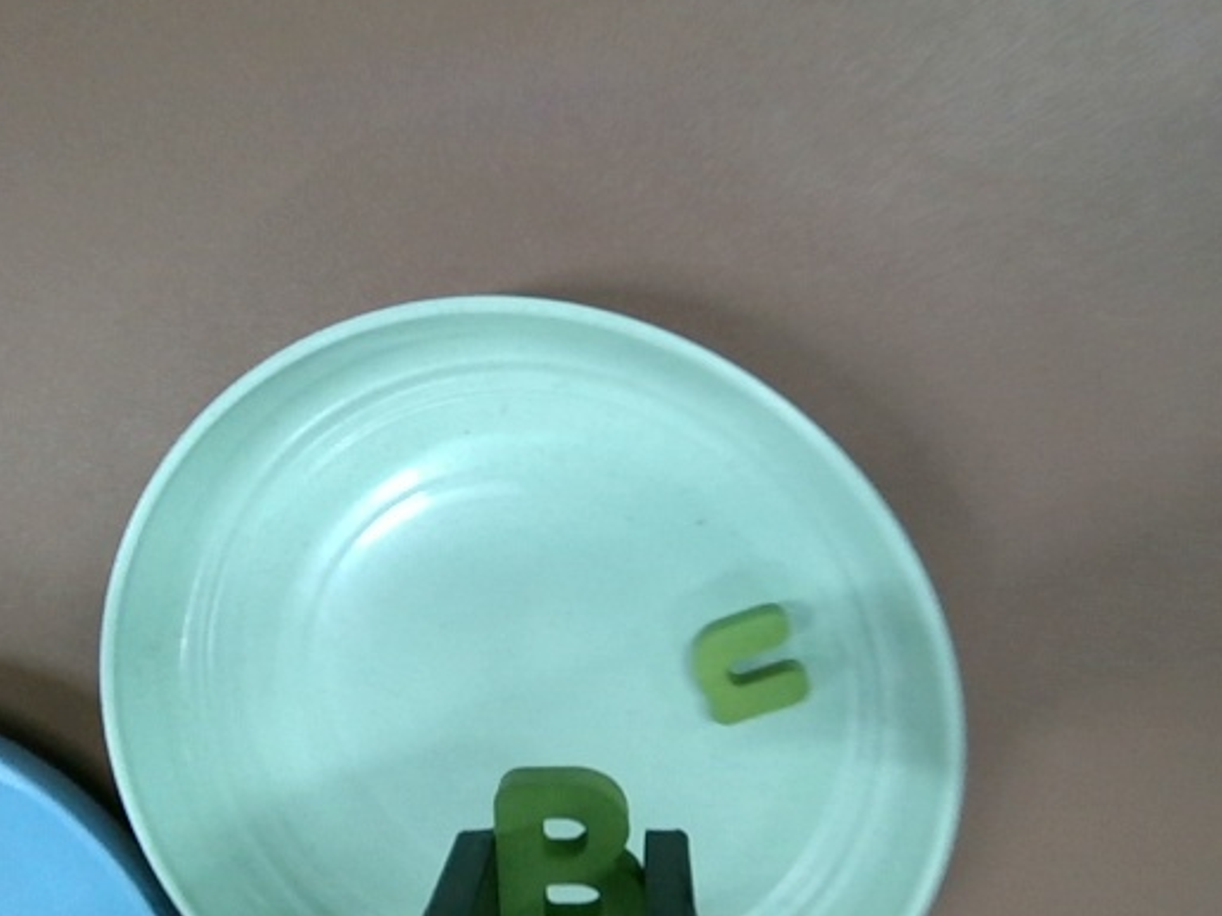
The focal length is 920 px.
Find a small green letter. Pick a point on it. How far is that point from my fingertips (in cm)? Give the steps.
Where the fingertips would meet: pixel (570, 876), depth ≈ 16.4 cm
Small green letter: pixel (570, 883), depth ≈ 15.1 cm
Forward = object depth - fingertip depth = 15.1 - 16.4 = -1.3 cm
Right of the fingertips ≈ 0.1 cm
Down from the fingertips ≈ -0.3 cm
Distance = sqrt(forward^2 + right^2 + down^2) = sqrt((-1.3)^2 + 0.1^2 + (-0.3)^2) = 1.3 cm
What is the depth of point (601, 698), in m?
0.225
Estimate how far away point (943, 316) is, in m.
0.202
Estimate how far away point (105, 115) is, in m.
0.219
